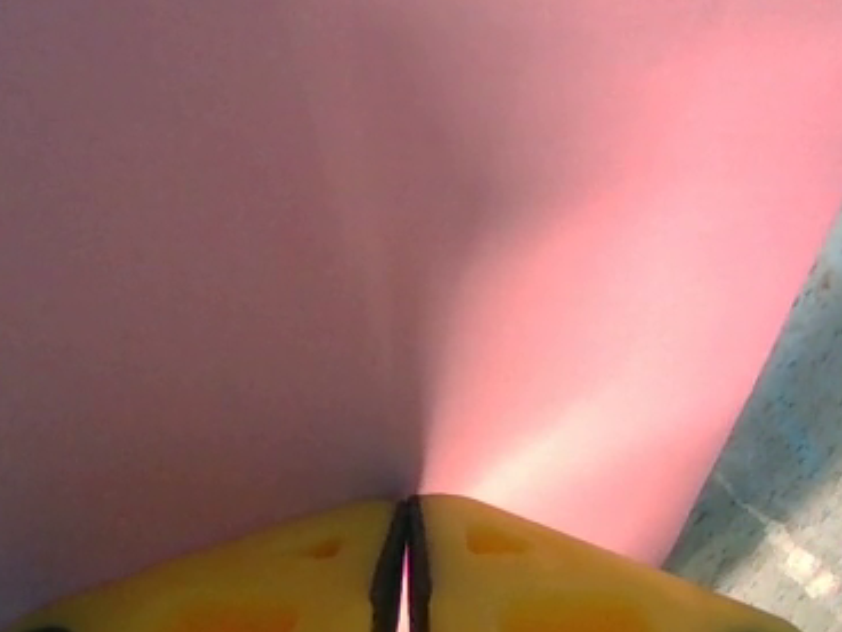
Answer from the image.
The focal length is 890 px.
**Question:** Report the horizontal and vertical correction that brings the gripper in line with the pink sheet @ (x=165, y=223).
**Answer:** The move is 1.5 centimeters to the left and 4.6 centimeters up.

